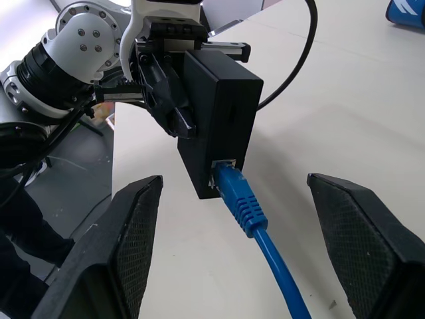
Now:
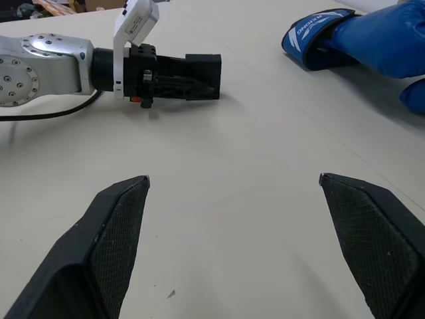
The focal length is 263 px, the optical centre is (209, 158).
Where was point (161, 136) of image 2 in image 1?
[275, 144]
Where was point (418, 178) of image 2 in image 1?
out of view
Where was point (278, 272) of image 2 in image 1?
out of view
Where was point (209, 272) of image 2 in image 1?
hidden
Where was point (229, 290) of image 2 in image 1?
hidden
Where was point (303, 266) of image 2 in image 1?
out of view
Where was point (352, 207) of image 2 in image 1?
on the gripper
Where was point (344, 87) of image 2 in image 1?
out of view
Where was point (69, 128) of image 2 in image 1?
hidden
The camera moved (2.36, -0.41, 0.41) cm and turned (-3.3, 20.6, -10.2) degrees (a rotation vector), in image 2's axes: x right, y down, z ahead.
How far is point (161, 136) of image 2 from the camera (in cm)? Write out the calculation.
Same point in image 1: (275, 144)
Lens distortion: small
Without the rotation = (275, 144) rotated by (3.3, -20.6, 10.2) degrees = (182, 133)
Shift in x = 182 - 161 = 21 px
Pixels from centre = 182 - 209 = -27 px
Depth = (focal length * move right - pixels from centre * move ahead) / shift = (263 * 2.36 - (-27) * 0.41) / 21 = (620.68 - (-11.07)) / 21 = 631.75 / 21 = 30.1 cm
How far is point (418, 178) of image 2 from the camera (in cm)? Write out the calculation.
Same point in image 1: out of view, so can't triangulate
Depth by eye ≈ 25.9 cm
